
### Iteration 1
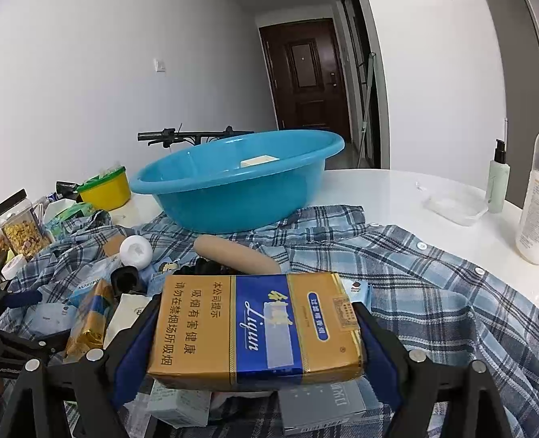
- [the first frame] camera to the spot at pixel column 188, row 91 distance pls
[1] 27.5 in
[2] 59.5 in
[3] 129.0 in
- 2
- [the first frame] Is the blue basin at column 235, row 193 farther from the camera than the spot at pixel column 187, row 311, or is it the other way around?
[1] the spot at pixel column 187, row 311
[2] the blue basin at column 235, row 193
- 2

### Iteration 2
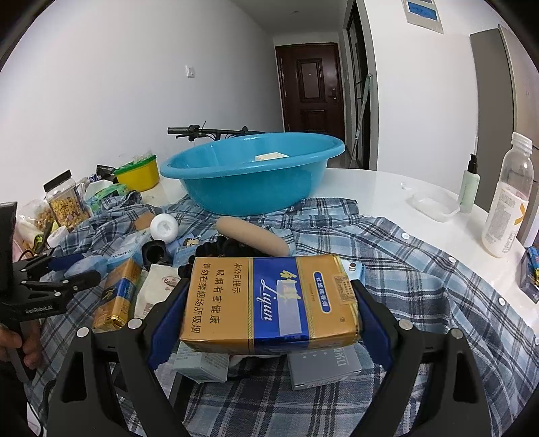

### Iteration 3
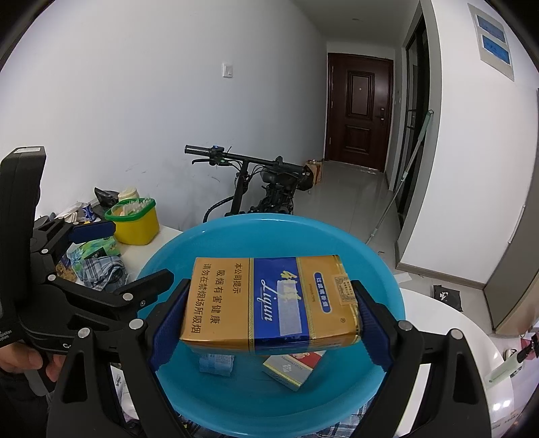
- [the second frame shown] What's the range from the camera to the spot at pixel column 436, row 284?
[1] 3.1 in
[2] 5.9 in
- 2
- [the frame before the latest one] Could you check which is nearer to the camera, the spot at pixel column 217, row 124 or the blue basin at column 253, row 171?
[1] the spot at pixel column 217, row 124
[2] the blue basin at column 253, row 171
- 2
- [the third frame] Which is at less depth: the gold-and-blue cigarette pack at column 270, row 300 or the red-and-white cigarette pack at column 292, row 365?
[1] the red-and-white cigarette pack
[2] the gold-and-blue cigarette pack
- 2
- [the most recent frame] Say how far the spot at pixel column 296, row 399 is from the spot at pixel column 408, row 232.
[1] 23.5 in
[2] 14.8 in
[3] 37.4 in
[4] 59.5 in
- 4
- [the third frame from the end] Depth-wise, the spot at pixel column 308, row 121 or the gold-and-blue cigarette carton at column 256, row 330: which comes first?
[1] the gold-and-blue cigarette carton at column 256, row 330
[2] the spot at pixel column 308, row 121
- 1
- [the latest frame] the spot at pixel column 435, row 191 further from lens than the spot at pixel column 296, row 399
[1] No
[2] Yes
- 2
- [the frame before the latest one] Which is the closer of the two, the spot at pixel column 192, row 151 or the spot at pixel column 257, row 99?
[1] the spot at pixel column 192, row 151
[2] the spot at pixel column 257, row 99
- 1
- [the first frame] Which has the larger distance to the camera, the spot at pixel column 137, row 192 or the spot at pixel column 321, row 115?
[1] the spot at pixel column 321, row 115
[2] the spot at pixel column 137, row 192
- 1
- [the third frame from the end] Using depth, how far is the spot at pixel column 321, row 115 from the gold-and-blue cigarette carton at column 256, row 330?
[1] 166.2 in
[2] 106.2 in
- 1
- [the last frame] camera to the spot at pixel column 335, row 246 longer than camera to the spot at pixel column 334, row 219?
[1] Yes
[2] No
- 2
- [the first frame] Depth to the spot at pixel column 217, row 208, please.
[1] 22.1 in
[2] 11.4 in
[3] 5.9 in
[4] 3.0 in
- 2
